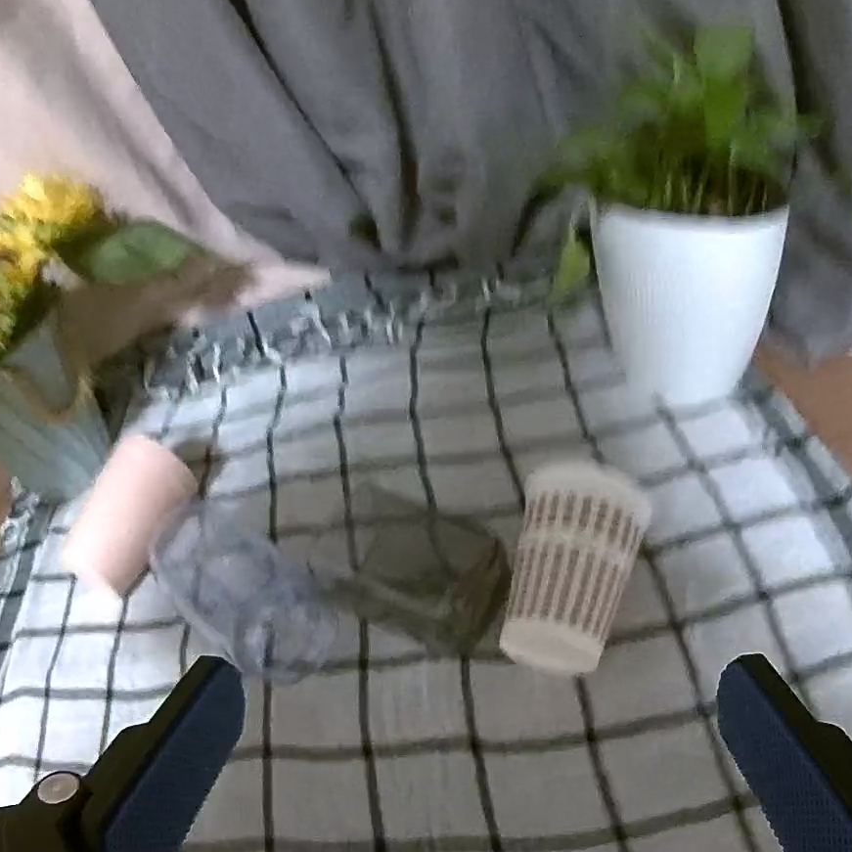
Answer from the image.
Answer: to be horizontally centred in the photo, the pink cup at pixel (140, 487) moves right.
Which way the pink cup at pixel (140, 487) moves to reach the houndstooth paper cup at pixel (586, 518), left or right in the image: right.
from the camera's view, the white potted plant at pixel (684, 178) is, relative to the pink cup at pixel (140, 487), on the right.
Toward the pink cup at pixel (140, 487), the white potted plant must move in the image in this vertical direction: down.
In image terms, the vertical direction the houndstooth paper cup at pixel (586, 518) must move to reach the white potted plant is up.
